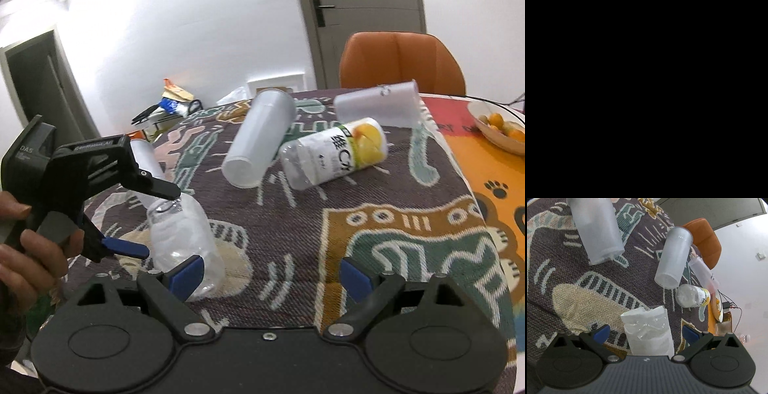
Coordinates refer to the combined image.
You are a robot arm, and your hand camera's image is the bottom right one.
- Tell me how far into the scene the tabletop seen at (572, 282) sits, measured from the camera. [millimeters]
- 133 millimeters
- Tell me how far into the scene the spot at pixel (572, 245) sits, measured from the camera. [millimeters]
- 137 millimeters
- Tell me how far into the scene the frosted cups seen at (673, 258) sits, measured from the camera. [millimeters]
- 234 millimeters
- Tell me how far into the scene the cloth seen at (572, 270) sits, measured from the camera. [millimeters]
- 135 millimeters
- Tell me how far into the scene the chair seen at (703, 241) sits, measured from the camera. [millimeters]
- 739 millimeters
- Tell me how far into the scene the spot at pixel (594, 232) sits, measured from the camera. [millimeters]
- 124 millimeters
